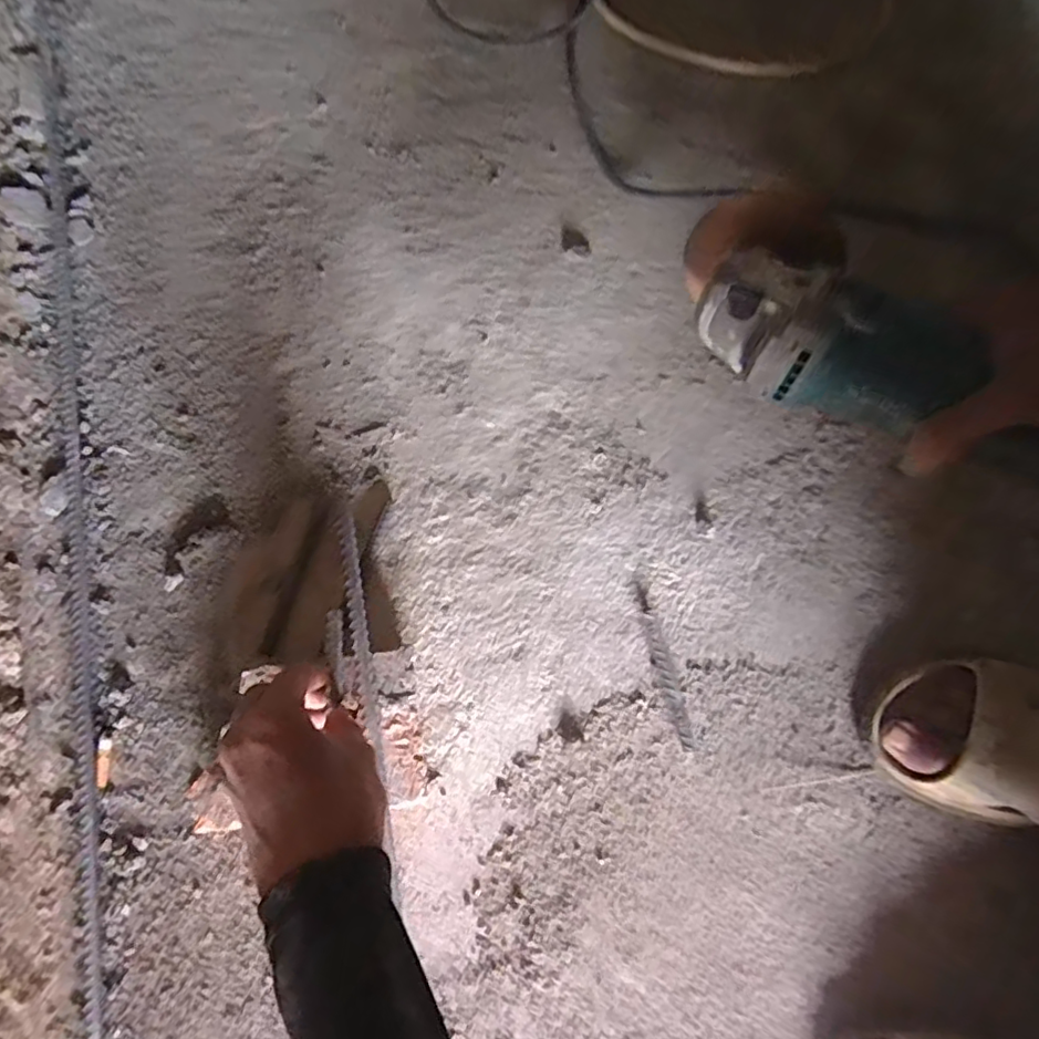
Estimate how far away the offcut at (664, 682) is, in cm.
45.5
